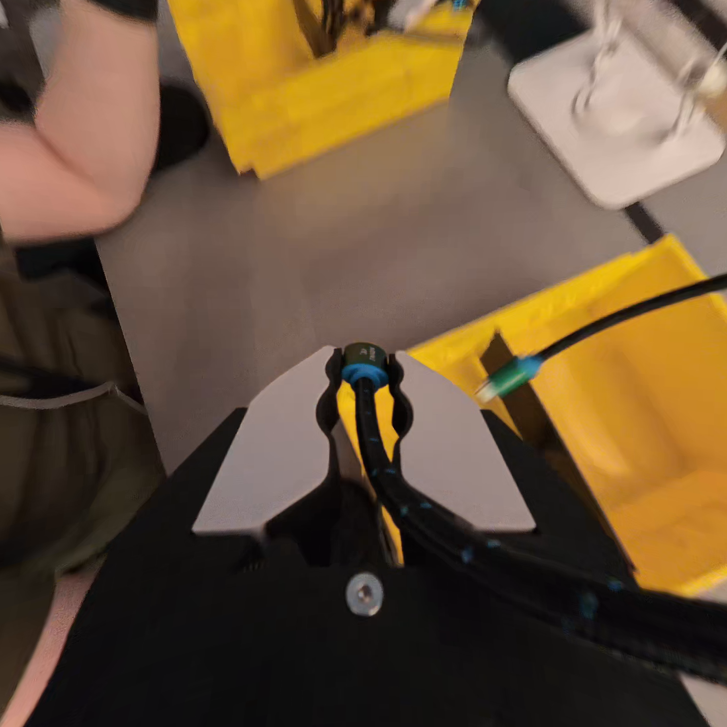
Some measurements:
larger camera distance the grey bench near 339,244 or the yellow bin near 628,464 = grey bench
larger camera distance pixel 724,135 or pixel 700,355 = pixel 724,135
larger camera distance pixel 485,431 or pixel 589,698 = pixel 485,431
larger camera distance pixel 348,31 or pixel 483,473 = pixel 348,31
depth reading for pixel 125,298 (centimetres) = 39.1
